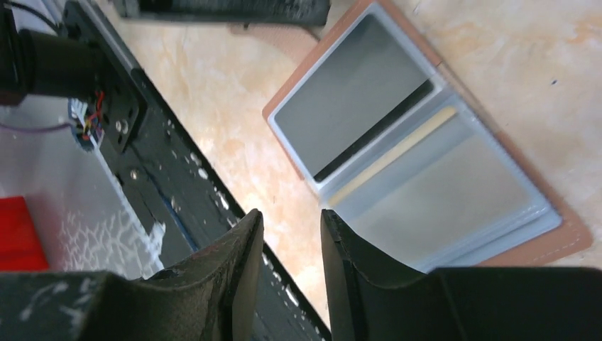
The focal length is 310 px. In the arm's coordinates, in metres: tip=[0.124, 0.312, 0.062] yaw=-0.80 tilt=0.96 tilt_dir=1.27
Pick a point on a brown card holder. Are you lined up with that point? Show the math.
Brown card holder: at (567, 239)
Going straight down, the gripper lands at: (336, 202)
Offset right in the image ~ 0.108 m
Offset up in the image ~ -0.006 m
Image right, in the arm's axes = (cos(yaw), sin(yaw)) = (cos(-0.80), sin(-0.80)) = (0.697, -0.717)
Image up, in the arm's axes = (-sin(yaw), cos(yaw)) = (0.717, 0.697)
Move = offset right * image right + offset up * image up = 0.108 * (0.697, -0.717) + (-0.006) * (0.717, 0.697) = (0.071, -0.082) m
Target = tip + move = (0.124, 0.312) + (0.071, -0.082) = (0.195, 0.230) m
Length of the move = sqrt(0.071**2 + (-0.082)**2) = 0.108 m
Lined up (within 0.02 m)? 0.108 >= 0.02, so no
